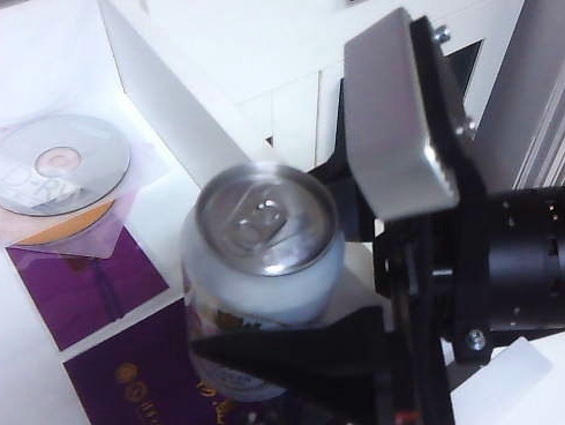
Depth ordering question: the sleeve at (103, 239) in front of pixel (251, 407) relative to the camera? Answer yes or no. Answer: No
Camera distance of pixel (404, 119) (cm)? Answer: Roughly 14cm.
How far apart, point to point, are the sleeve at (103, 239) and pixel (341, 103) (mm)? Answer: They're about 412mm apart.
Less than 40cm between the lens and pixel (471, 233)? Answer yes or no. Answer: Yes
